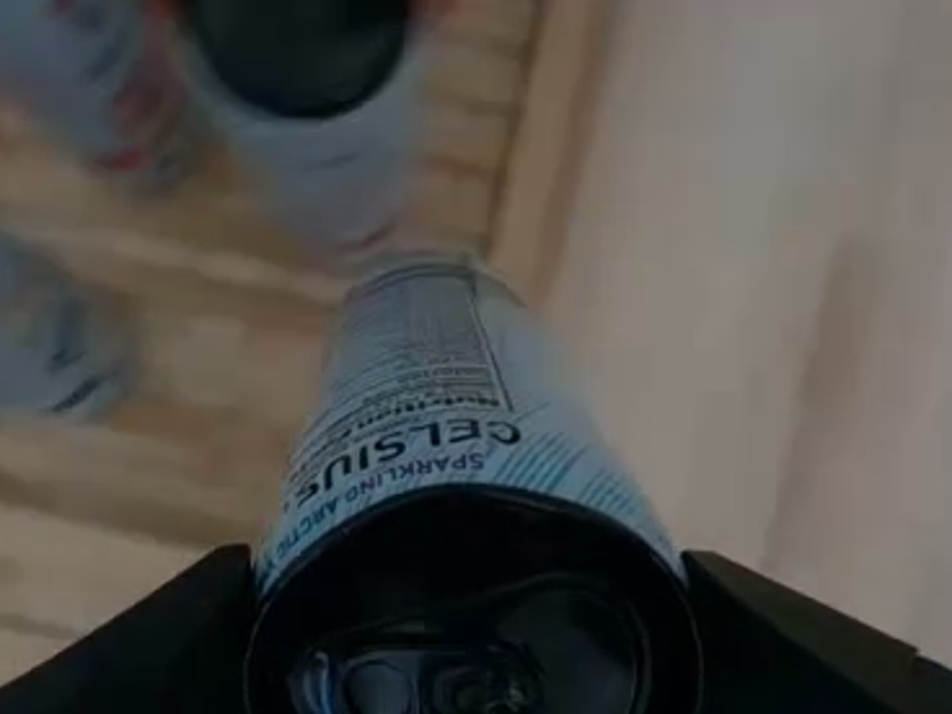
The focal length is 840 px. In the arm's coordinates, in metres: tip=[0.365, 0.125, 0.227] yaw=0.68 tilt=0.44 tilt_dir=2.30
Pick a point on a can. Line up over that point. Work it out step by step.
Can: at (474, 658)
Going straight down, the gripper lands at: (486, 596)
Error right in the picture ≈ -0.002 m
Error up in the picture ≈ -0.006 m
Picture right, in the arm's axes = (cos(yaw), sin(yaw)) = (cos(0.68), sin(0.68)) = (0.778, 0.629)
Picture up, in the arm's axes = (-sin(yaw), cos(yaw)) = (-0.629, 0.778)
Move = error right × picture right + error up × picture up = -0.002 × (0.778, 0.629) + (-0.006) × (-0.629, 0.778) = (0.002, -0.006) m
Target = tip + move = (0.365, 0.125) + (0.002, -0.006) = (0.367, 0.119) m
Distance to move = √(0.002² + (-0.006)²) = 0.006 m
Lined up before the move (within 0.02 m)? 0.006 < 0.02, so yes
